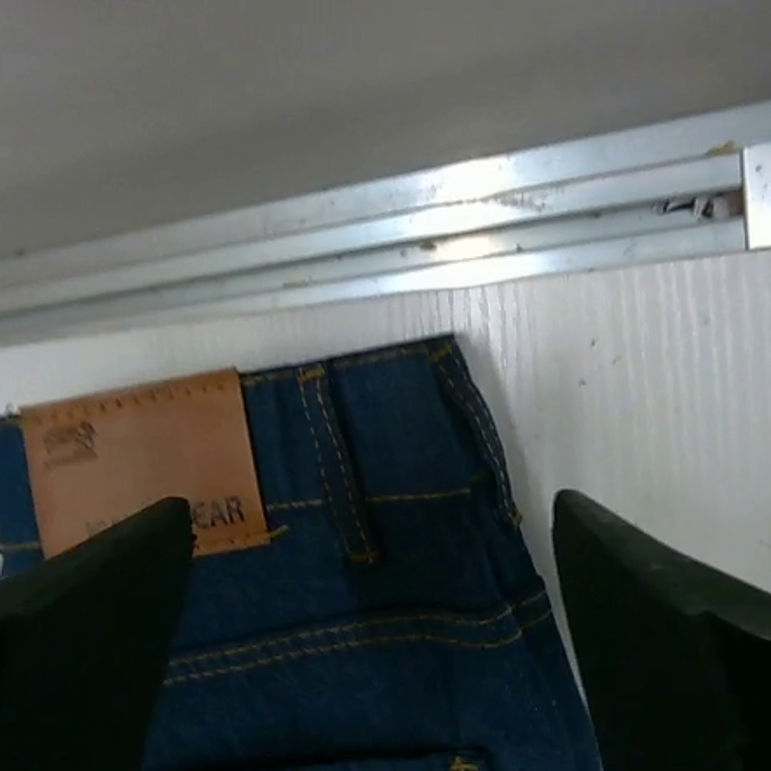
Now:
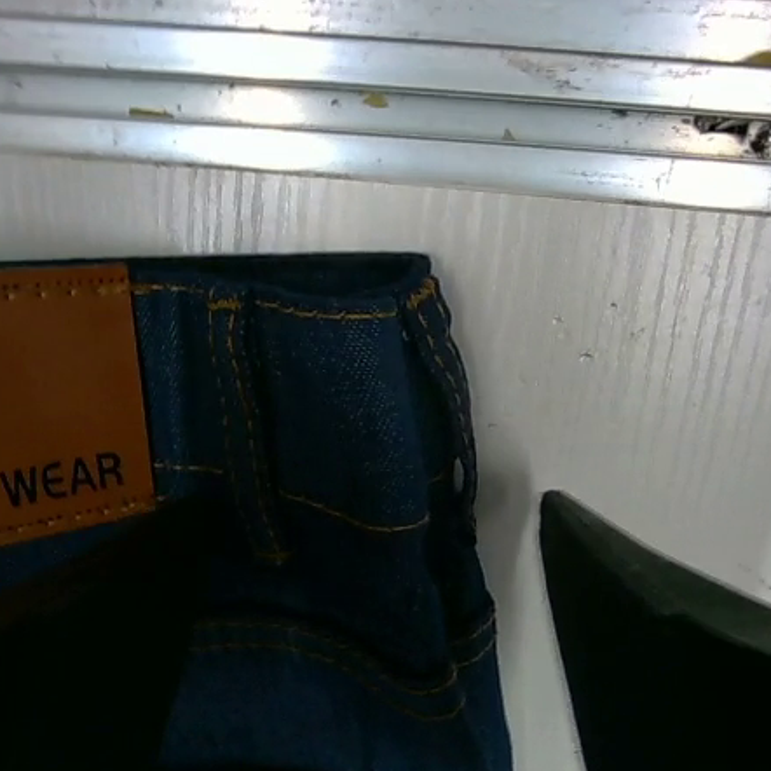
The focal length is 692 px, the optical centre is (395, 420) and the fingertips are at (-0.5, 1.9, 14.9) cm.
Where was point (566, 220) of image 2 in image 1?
[549, 291]
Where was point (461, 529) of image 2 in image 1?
[499, 517]
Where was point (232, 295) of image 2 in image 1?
[317, 365]
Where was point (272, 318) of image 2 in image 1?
[347, 373]
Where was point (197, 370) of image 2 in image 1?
[292, 430]
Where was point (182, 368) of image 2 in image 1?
[280, 431]
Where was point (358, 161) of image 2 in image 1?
[416, 285]
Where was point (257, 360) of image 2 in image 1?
[338, 406]
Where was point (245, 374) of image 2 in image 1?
[332, 417]
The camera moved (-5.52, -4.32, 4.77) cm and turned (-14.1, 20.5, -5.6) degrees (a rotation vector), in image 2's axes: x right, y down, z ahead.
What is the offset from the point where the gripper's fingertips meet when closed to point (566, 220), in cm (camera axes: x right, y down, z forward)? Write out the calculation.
In image 1: (549, 291)
Lens distortion: small
Corrected for the turn = (549, 291) rotated by (14.1, -20.5, 5.6) degrees = (321, 110)
Disparity in x = 321 - 566 = -245 px
Pixels from centre = 321 - 395 = -74 px
Depth = (focal length * move right - pixels from centre * move ahead) / disparity = (692 * (-5.52) - (-74) * 4.77) / (-245) = (-3819.84 - (-352.98)) / (-245) = -3466.86 / (-245) = 14.2 cm
Right of the camera = (x - centre x) * depth / focal length = (566 - 395) * 14.2 / 692 = 3.5 cm
Down from the camera = (y - centre y) * depth / focal length = (220 - 420) * 14.2 / 692 = -4.1 cm
Offset = (right, down, depth) - fingertips = (3.5, -4.1, 14.2) - (-0.5, 1.9, 14.9) = (4.0, -6.0, -0.7) cm
Between the fingers? no
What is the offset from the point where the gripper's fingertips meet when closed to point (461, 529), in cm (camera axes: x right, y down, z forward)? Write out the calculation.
In image 1: (499, 517)
Lens distortion: small
Corrected for the turn = (499, 517) rotated by (14.1, -20.5, 5.6) degrees = (246, 342)
Disparity in x = 246 - 461 = -215 px
Pixels from centre = 246 - 395 = -149 px
Depth = (focal length * move right - pixels from centre * move ahead) / disparity = (692 * (-5.52) - (-149) * 4.77) / (-215) = (-3819.84 - (-710.73)) / (-215) = -3109.11 / (-215) = 14.5 cm
Right of the camera = (x - centre x) * depth / focal length = (461 - 395) * 14.5 / 692 = 1.4 cm
Down from the camera = (y - centre y) * depth / focal length = (529 - 420) * 14.5 / 692 = 2.3 cm
Offset = (right, down, depth) - fingertips = (1.4, 2.3, 14.5) - (-0.5, 1.9, 14.9) = (1.9, 0.4, -0.4) cm
Between the fingers? yes
